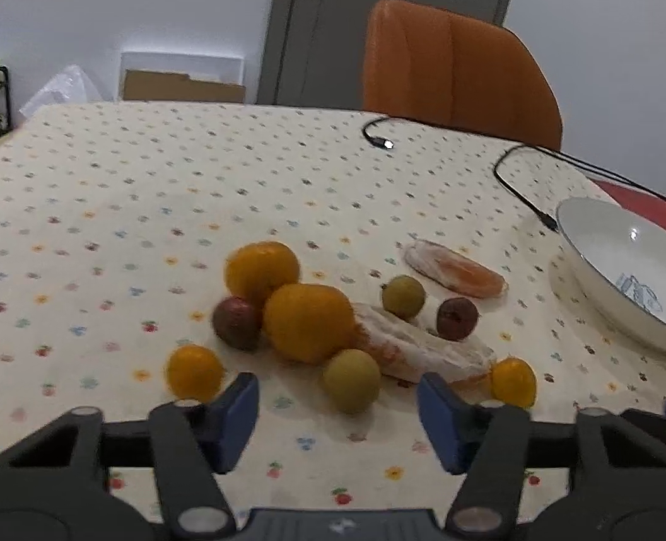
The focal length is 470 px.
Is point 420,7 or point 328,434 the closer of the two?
point 328,434

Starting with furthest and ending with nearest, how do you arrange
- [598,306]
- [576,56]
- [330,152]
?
[576,56]
[330,152]
[598,306]

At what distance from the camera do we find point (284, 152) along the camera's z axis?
41.0 cm

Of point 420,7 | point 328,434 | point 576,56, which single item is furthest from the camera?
point 576,56

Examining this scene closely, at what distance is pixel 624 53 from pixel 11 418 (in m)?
1.39

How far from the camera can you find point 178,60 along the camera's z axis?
143.8cm

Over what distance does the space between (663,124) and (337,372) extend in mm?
1119

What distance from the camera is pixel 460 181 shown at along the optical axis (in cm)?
43.5

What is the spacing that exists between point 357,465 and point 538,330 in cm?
15.3

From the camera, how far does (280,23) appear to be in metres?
1.45

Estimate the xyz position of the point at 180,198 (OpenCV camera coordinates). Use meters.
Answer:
(-0.107, -0.050, 0.315)

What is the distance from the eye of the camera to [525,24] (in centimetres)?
141.1

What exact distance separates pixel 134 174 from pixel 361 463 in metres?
0.27

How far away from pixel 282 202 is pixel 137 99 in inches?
54.86

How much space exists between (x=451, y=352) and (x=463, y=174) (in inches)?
11.02

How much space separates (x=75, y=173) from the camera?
0.32 metres

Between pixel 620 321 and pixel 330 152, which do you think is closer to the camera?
pixel 620 321

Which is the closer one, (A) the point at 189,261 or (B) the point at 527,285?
(A) the point at 189,261

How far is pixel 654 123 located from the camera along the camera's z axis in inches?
35.97

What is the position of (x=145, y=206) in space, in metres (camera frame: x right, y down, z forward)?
(-0.128, -0.043, 0.300)

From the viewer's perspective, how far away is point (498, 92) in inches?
29.21

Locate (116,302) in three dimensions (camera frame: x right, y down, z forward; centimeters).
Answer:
(-11.1, 1.7, 22.4)

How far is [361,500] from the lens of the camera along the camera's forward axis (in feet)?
0.54
